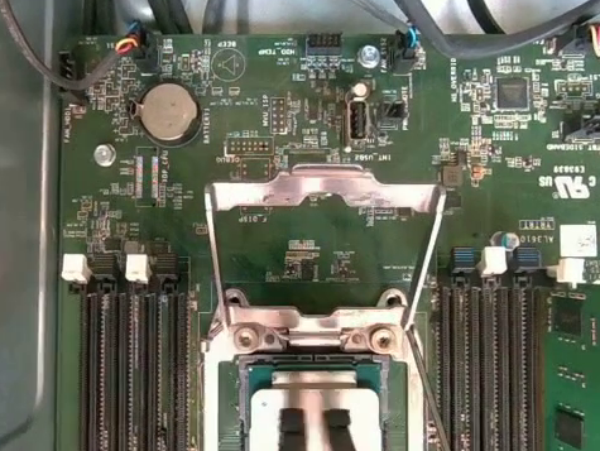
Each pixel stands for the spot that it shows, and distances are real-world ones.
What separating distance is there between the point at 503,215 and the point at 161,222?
121mm

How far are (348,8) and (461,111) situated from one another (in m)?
0.061

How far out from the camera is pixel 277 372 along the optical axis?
0.546 feet

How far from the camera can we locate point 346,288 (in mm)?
176

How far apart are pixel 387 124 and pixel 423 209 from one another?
0.056 meters

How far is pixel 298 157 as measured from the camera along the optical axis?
17.9cm

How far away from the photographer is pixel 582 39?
0.564 ft

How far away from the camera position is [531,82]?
0.183 meters

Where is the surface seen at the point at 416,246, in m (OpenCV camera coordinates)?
(0.041, 0.008, 0.178)

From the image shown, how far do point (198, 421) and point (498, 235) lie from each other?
0.402 feet

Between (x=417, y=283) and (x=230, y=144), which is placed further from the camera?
(x=230, y=144)

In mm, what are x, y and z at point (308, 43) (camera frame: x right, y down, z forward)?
(3, -64, 179)

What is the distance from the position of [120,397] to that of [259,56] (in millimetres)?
130

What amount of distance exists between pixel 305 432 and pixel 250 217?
0.243 feet

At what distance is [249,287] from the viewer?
176 mm

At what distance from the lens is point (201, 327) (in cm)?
17.3

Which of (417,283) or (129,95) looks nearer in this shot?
(417,283)

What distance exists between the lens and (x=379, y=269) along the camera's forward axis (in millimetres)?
177

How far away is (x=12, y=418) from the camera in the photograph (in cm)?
14.8

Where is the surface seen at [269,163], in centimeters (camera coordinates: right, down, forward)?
(-1.1, -2.2, 17.9)
